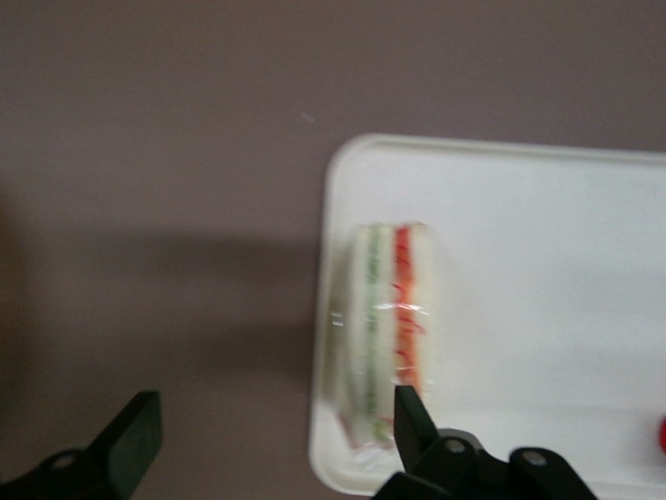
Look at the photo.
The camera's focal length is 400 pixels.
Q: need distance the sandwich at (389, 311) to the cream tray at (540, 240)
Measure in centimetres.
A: 14.1
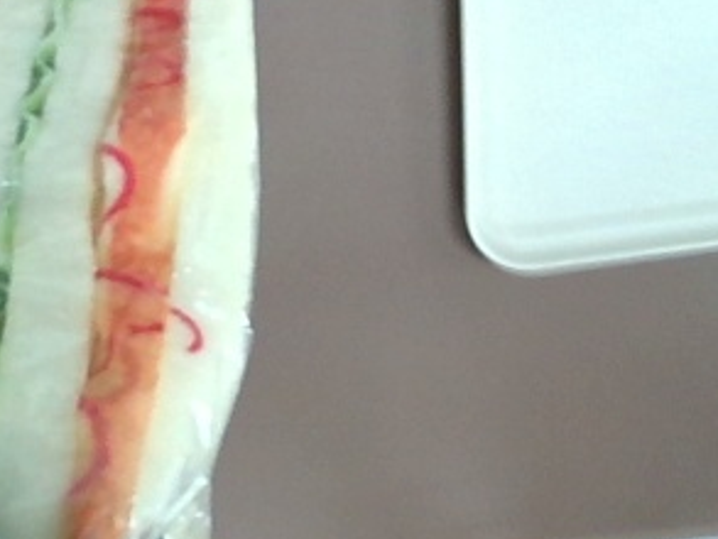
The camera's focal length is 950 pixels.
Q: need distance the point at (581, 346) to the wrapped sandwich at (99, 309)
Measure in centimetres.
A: 40.1
